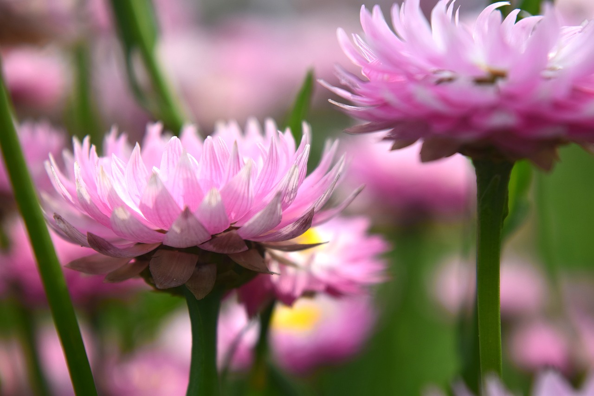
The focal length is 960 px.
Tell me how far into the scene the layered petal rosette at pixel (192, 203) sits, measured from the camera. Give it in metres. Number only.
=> 0.11
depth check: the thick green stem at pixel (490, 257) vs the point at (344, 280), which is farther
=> point at (344, 280)
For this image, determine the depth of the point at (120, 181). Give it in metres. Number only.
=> 0.11
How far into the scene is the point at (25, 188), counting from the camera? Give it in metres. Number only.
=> 0.12
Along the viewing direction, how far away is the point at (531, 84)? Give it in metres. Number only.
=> 0.10
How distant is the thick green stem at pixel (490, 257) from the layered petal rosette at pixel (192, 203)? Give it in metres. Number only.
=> 0.03
